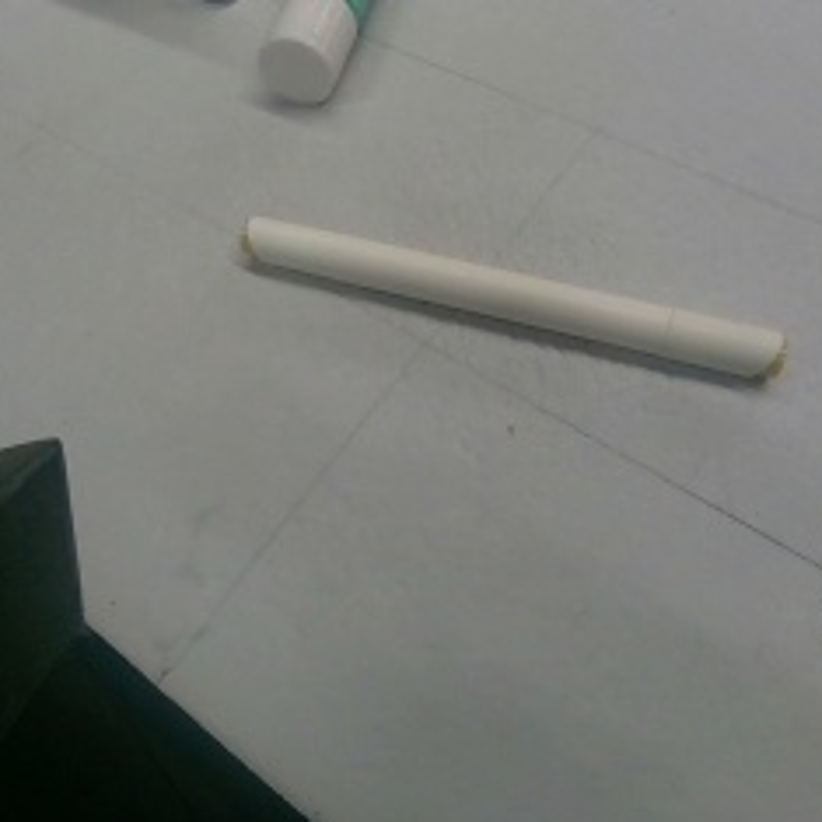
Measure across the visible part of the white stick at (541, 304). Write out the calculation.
Physical span: about 14.6 cm
Opposite edges: (247, 237), (782, 359)
Apparent span = sqrt((782 - 247)^2 + (359 - 237)^2) = 549 px
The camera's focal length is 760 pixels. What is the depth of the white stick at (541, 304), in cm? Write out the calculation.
Distance from the camera = focal length * physical span / apparent span = 760 * 14.6 / 549 = 20.2 cm
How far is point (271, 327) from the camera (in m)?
0.217
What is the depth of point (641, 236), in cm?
21.7
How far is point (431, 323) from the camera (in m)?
0.212
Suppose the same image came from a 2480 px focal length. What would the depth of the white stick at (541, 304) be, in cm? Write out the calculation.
Distance from the camera = focal length * physical span / apparent span = 2480 * 14.6 / 549 = 66.0 cm
